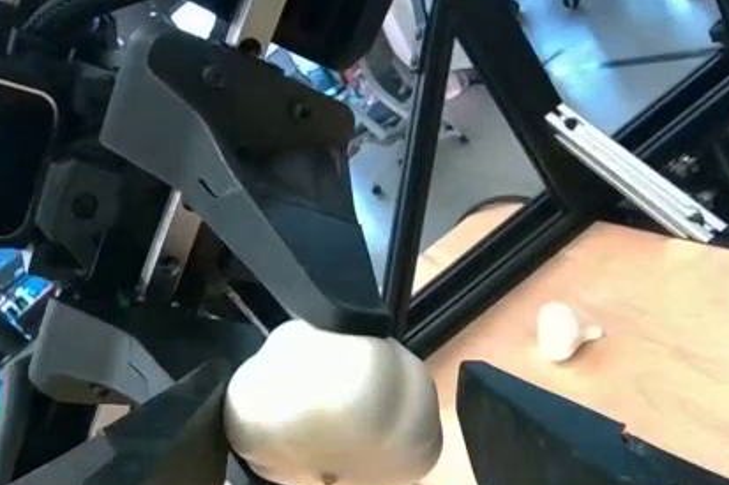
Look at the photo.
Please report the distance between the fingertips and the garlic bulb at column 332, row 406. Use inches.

1.0 inches from the fingertips.

